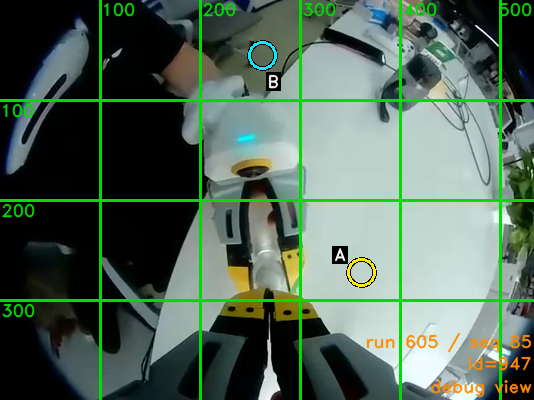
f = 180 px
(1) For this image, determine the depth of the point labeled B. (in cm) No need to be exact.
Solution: Roughly 109 centimeters.
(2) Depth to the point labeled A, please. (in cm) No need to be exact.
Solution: Approximately 24 centimeters.
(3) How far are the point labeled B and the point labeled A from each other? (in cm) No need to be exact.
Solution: Around 163 centimeters.
